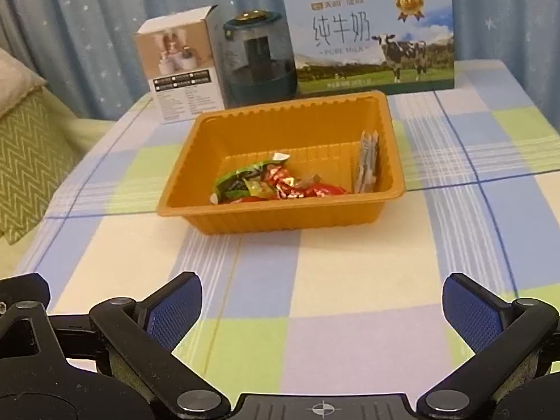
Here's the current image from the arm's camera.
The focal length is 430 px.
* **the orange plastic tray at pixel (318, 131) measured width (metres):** 0.273
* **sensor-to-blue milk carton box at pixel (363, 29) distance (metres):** 0.668
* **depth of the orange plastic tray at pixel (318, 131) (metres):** 0.599
